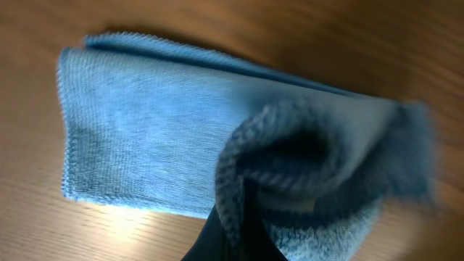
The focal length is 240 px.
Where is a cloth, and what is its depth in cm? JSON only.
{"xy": [160, 95], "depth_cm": 13.9}
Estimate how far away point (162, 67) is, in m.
0.136
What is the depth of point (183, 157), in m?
0.152
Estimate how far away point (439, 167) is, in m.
0.167
